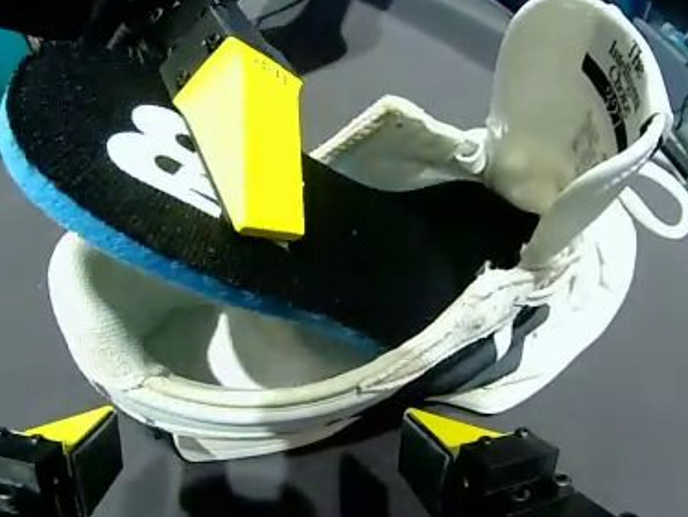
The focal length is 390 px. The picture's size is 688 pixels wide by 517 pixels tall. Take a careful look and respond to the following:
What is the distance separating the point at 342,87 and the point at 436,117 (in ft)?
0.270

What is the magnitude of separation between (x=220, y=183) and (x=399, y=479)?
0.161 metres

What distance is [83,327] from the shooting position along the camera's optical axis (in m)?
0.079

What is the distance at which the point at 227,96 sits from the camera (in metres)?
0.071

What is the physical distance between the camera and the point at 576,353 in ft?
0.546

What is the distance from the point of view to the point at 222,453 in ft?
0.515

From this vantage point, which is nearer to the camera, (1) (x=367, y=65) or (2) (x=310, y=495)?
(2) (x=310, y=495)

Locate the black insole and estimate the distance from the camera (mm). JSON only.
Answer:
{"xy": [144, 157], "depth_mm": 63}

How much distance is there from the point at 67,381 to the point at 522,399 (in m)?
0.249

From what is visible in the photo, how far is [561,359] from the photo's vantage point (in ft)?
0.537

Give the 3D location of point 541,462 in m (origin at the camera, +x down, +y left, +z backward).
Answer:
(0.042, -0.044, -0.067)

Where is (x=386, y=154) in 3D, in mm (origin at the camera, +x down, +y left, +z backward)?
(-36, -15, -131)

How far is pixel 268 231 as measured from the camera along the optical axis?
74 mm

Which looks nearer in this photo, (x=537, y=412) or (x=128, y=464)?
(x=128, y=464)

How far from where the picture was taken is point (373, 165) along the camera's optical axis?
0.440 ft

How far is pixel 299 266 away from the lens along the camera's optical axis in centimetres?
8.3

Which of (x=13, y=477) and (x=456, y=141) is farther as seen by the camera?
(x=456, y=141)

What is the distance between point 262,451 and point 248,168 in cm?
14.1
